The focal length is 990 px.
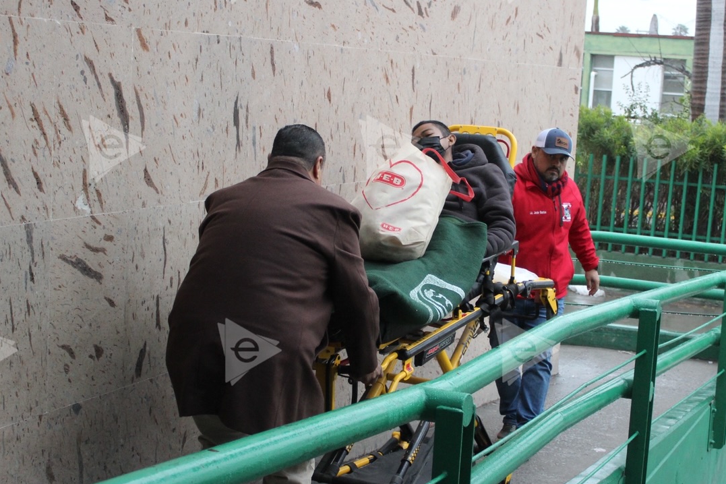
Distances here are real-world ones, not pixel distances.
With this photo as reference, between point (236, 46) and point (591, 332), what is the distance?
529 cm

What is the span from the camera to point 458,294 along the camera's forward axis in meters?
3.99

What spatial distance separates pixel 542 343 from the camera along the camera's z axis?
2762mm

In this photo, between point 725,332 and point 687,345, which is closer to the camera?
point 687,345

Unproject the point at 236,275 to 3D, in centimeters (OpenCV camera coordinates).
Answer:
(-42, 11, 331)

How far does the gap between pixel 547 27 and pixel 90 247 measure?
15.0ft

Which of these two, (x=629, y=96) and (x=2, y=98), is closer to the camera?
(x=2, y=98)

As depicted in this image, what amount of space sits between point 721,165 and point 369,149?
9937 millimetres

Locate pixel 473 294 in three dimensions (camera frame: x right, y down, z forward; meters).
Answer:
(0.51, 0.24, 4.54)

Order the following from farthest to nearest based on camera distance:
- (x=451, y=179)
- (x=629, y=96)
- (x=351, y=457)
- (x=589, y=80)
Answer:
1. (x=589, y=80)
2. (x=629, y=96)
3. (x=351, y=457)
4. (x=451, y=179)

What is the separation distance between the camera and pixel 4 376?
3.37 m

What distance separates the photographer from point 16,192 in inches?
133

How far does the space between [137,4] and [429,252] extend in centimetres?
152

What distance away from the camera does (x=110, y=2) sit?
3691mm

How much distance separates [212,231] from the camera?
344 centimetres

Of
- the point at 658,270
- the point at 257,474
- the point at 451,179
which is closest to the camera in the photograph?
the point at 257,474

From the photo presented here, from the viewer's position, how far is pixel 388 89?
5.46m

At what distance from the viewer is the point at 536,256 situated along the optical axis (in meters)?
5.87

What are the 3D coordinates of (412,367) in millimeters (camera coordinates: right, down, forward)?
(212, 533, 4157)

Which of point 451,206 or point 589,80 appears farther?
point 589,80

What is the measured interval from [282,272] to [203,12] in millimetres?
1384

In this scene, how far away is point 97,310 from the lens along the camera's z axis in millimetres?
3767

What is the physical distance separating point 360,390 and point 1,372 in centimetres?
262
